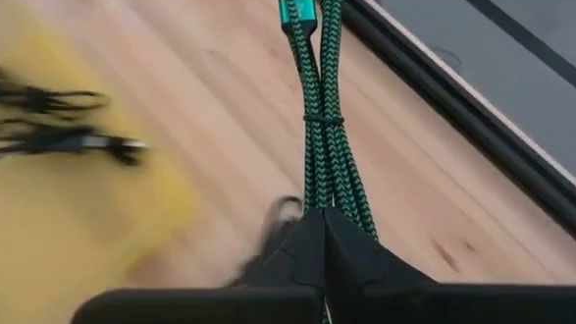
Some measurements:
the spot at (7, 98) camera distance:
26.2 centimeters
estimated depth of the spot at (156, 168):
25.5 centimeters
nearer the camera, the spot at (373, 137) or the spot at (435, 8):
the spot at (373, 137)
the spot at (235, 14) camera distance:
29.5 centimeters
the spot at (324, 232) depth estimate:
8.5 centimeters
